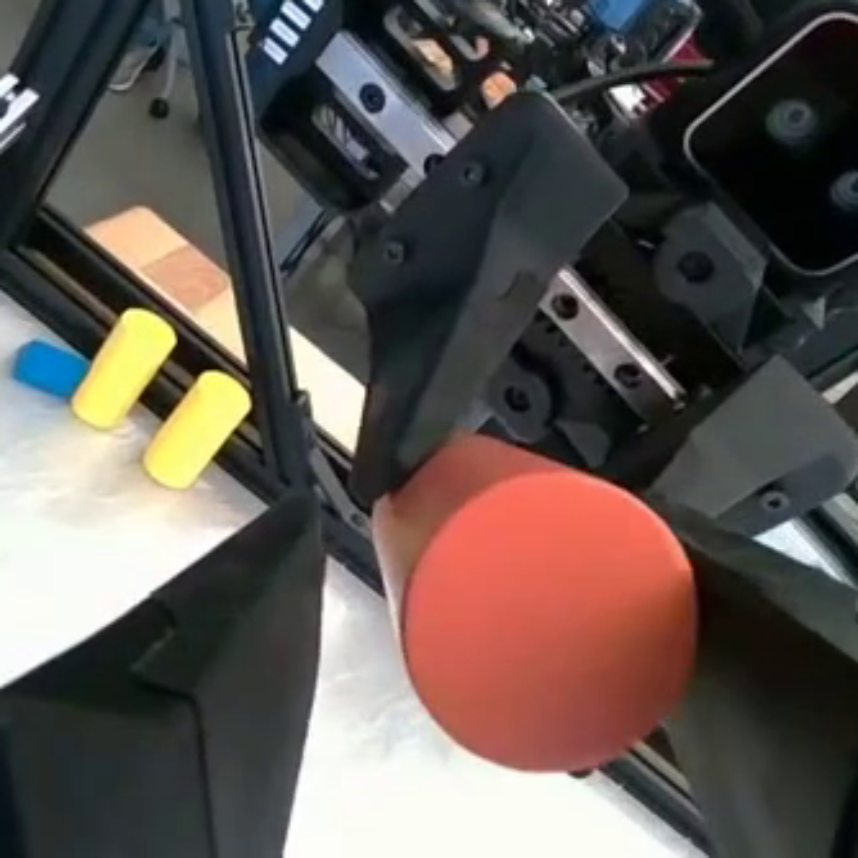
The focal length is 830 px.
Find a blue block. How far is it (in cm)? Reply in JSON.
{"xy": [50, 368], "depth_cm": 42.2}
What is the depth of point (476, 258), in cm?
15.3
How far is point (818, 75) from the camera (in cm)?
15.9
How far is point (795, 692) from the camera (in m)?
0.066
